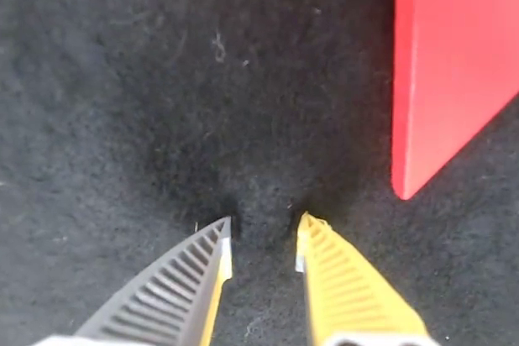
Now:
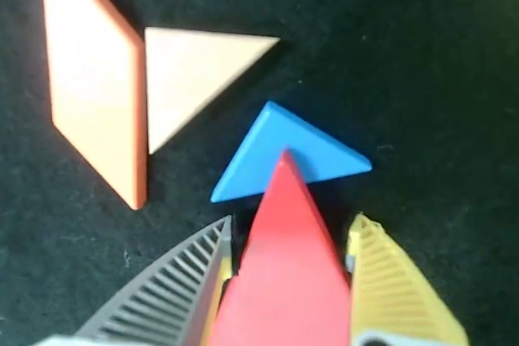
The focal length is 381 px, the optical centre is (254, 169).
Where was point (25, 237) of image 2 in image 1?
[38, 47]
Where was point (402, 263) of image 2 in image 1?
on the gripper
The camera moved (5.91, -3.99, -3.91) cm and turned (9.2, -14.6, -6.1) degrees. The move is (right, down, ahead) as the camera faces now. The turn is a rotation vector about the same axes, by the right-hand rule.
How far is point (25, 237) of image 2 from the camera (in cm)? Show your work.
In image 1: (38, 47)
Lens distortion: small
With the camera's turn undone = (38, 47) rotated by (-9.2, 14.6, 6.1) degrees = (167, 106)
Disparity in x = 167 - 25 = 142 px
Pixels from centre = 167 - 254 = -87 px
Depth = (focal length · move right - pixels from centre · move ahead) / disparity = (381 · 5.91 - (-87) · (-3.91)) / 142 = (2251.71 - 340.17) / 142 = 1911.54 / 142 = 13.5 cm
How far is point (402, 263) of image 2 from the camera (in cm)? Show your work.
In image 1: it moves with the camera, so can't triangulate
Estimated depth ≈ 9.9 cm
